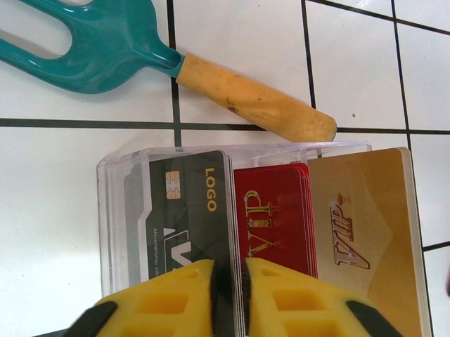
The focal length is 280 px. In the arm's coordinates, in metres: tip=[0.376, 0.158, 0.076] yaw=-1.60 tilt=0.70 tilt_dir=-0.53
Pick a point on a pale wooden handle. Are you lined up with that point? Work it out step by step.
Pale wooden handle: at (285, 116)
Where the gripper would land if lowered vertically: (185, 249)
Gap right in the image ≈ 0.053 m
Gap up in the image ≈ 0.075 m
Image right, in the arm's axes = (cos(yaw), sin(yaw)) = (cos(-1.60), sin(-1.60)) = (-0.029, -1.000)
Image up, in the arm's axes = (-sin(yaw), cos(yaw)) = (1.000, -0.029)
Move = gap right * image right + gap up * image up = 0.053 * (-0.029, -1.000) + 0.075 * (1.000, -0.029) = (0.073, -0.055) m
Goal = tip + move = (0.376, 0.158) + (0.073, -0.055) = (0.449, 0.103) m
Length of the move = sqrt(0.073^2 + (-0.055)^2) = 0.091 m
Lined up (within 0.02 m)? 0.091 >= 0.02, so no
